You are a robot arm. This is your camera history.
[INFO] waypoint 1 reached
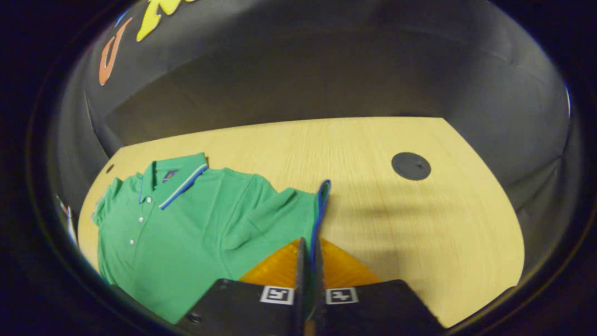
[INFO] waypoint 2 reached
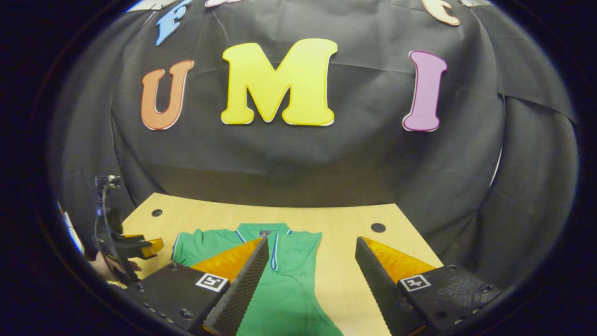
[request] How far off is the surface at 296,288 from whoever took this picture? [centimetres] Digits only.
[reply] 32.7
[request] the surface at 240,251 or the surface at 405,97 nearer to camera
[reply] surface at 240,251
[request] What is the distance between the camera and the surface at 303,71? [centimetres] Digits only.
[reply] 43.8
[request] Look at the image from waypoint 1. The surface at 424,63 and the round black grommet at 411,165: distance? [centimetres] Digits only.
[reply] 18.9
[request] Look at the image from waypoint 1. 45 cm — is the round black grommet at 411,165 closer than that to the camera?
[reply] Yes
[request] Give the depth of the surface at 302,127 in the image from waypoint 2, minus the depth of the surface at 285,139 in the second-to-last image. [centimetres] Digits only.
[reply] 22.6
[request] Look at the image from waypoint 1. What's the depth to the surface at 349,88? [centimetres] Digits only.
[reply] 24.8
